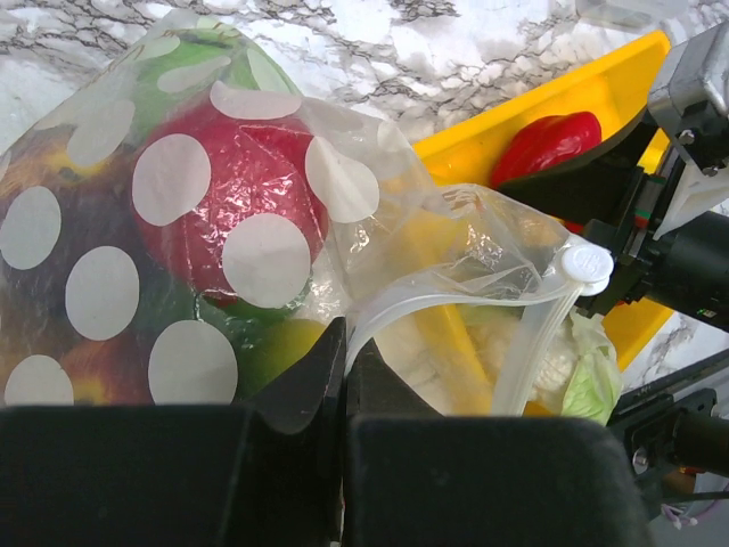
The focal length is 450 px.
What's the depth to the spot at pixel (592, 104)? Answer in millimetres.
It's about 464 millimetres away.
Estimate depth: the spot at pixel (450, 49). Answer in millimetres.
Close to 370 millimetres.
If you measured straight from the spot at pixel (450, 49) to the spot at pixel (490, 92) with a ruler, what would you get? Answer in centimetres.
Looks like 5.3 centimetres.
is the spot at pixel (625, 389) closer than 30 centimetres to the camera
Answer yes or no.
No.
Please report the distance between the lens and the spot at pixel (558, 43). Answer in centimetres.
Close to 44.1 centimetres.
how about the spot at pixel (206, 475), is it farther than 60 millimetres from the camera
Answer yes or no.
No.
